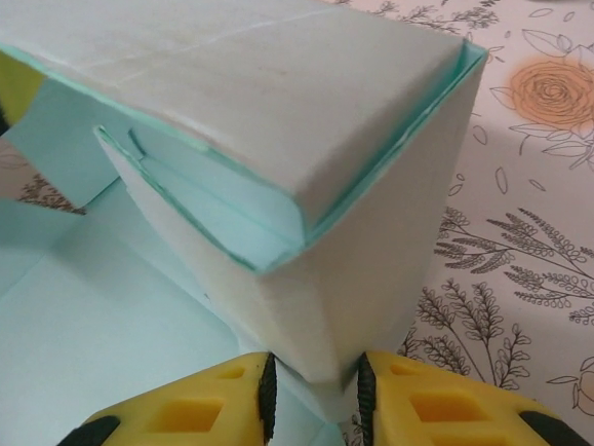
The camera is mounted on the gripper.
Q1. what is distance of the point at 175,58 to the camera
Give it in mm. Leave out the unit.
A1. 59

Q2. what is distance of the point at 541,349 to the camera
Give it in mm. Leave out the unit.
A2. 131

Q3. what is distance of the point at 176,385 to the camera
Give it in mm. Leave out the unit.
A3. 74

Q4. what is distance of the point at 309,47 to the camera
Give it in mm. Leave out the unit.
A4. 58

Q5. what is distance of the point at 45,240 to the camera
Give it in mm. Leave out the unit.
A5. 183

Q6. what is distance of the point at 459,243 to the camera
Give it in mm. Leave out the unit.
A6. 152

